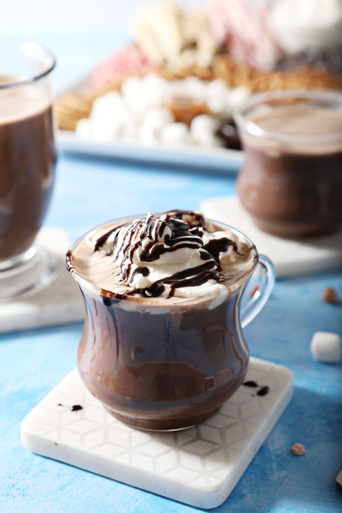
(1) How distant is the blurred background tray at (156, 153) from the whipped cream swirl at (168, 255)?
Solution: About 362 millimeters.
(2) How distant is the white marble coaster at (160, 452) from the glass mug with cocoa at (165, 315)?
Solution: About 71 millimeters.
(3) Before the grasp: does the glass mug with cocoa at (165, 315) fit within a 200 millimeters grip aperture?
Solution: Yes
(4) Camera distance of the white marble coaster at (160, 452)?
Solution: About 439 millimeters from the camera.
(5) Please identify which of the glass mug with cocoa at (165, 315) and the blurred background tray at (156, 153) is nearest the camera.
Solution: Should be the glass mug with cocoa.
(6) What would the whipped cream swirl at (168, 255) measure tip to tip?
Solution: I'd put the whipped cream swirl at (168, 255) at 65 millimeters.
